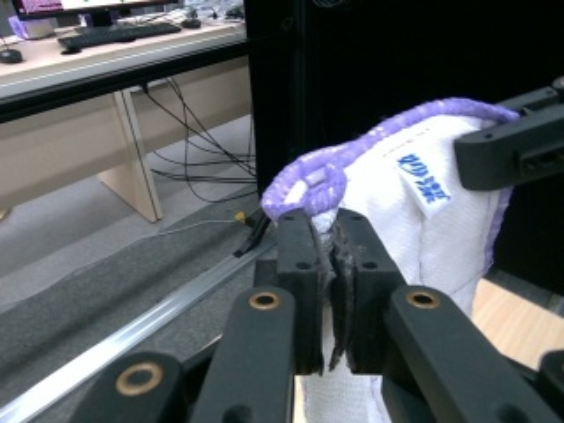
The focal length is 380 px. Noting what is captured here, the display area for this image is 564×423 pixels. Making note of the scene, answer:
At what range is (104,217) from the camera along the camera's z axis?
68.90 inches

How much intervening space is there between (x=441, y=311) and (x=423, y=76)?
1153 mm

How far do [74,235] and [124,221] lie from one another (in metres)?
0.205

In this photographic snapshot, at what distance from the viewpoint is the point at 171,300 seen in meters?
1.317

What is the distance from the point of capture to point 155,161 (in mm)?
2120

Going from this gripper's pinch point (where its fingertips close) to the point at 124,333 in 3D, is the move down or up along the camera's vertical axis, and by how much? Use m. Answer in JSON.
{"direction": "down", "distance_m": 0.380}

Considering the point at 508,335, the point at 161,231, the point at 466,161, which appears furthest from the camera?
the point at 161,231

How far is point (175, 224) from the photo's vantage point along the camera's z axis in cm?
169.2

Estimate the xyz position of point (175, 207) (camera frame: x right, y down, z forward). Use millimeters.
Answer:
(-497, -20, 1798)

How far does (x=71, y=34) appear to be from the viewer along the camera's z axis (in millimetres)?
1488

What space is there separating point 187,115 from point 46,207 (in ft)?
2.783

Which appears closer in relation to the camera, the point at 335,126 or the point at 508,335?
the point at 508,335

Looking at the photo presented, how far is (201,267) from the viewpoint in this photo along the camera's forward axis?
57.99 inches

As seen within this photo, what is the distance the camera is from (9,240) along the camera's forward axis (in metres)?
1.638

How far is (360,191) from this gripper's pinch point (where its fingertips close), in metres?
0.034

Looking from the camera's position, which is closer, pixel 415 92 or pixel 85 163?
pixel 415 92

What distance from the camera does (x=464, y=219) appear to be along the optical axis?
14.9 cm

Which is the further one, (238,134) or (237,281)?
(238,134)

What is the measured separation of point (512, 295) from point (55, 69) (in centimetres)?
133.7

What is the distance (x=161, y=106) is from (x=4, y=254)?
88.0 centimetres

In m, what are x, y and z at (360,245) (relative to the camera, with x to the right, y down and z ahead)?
(0.018, 0.008, 0.086)

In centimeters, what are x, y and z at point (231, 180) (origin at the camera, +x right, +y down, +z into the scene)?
(-25.4, -15.7, 196.0)

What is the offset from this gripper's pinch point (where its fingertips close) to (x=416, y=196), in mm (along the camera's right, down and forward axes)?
(38, -13, 27)

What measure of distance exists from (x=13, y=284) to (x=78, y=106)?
2.332 feet

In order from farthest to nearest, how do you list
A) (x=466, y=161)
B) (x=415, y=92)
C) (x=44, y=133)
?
(x=44, y=133), (x=415, y=92), (x=466, y=161)

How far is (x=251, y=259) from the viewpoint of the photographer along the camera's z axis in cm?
147.4

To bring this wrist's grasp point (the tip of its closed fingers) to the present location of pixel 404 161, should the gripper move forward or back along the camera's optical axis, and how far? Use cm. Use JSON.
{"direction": "forward", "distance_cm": 3.4}
